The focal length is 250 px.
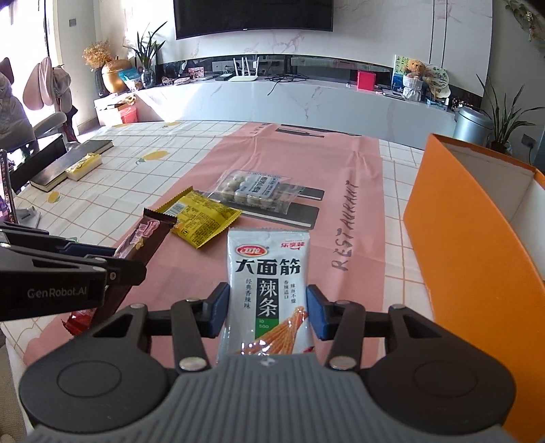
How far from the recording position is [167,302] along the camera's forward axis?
206 mm

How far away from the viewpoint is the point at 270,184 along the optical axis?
0.315 meters

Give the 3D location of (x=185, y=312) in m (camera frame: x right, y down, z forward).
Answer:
(-0.029, 0.029, 0.082)

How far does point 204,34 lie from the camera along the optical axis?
1.449 m

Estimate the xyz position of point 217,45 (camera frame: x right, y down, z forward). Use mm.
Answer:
(-400, -1426, 1574)

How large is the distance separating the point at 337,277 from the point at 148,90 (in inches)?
86.50

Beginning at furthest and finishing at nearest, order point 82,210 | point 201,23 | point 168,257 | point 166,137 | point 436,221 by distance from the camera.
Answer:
point 201,23 > point 166,137 > point 82,210 > point 168,257 > point 436,221

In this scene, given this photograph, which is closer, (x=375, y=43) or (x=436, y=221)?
(x=436, y=221)

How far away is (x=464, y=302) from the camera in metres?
0.145

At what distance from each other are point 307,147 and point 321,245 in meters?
0.235

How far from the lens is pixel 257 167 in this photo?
0.380m

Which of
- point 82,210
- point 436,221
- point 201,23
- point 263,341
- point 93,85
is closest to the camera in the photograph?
point 263,341

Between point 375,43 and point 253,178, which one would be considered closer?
point 253,178

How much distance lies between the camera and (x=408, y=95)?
1327 millimetres

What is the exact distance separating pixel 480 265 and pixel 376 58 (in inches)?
70.72

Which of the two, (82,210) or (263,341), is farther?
(82,210)

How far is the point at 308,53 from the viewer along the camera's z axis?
4.825 feet

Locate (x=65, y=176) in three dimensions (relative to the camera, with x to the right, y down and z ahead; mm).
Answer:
(-427, -112, 400)

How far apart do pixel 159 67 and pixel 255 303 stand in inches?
96.77

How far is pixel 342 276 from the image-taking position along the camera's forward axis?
0.744ft

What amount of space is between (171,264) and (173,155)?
267 mm

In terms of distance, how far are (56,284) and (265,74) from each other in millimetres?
1954

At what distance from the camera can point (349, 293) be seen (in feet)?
0.699
